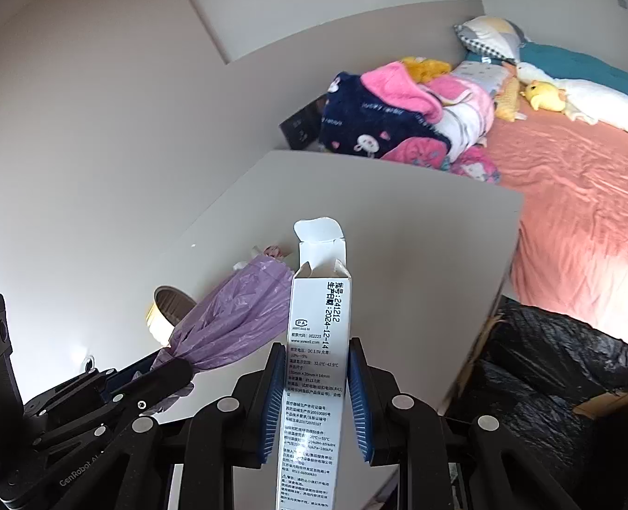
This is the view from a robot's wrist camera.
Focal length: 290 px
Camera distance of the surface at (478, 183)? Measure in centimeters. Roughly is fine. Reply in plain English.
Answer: The depth of the surface at (478, 183) is 32 cm.
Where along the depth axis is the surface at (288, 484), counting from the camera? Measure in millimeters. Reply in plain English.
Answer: The depth of the surface at (288, 484) is 94 mm.
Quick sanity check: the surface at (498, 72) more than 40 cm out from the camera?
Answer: yes
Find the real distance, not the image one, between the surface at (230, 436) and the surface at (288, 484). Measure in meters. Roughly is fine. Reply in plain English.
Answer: The distance separating the surface at (230, 436) and the surface at (288, 484) is roughly 0.06 m.
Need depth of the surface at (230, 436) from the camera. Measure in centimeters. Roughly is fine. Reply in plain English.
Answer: The range from the camera to the surface at (230, 436) is 6 cm.
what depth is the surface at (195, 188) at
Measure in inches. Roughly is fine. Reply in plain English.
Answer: In camera coordinates, the surface at (195, 188) has a depth of 19 in.
